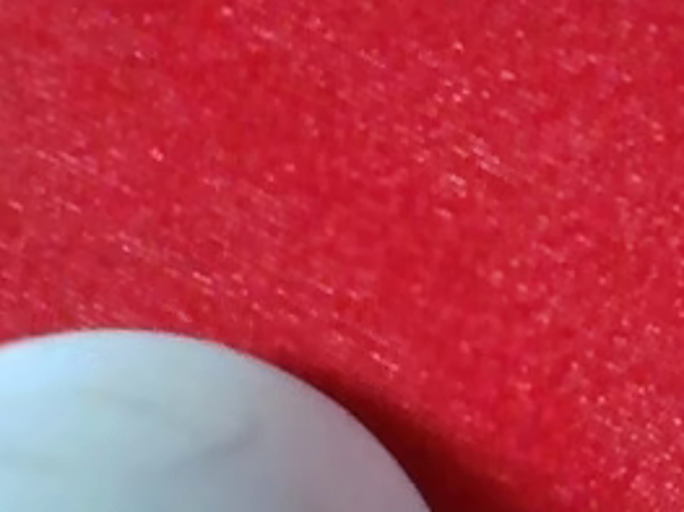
the spot at pixel [373, 40] camera distance: 6.4 inches
camera depth of the spot at pixel [414, 380]: 6.5 inches
distance from camera to the spot at pixel [391, 271]: 6.5 inches
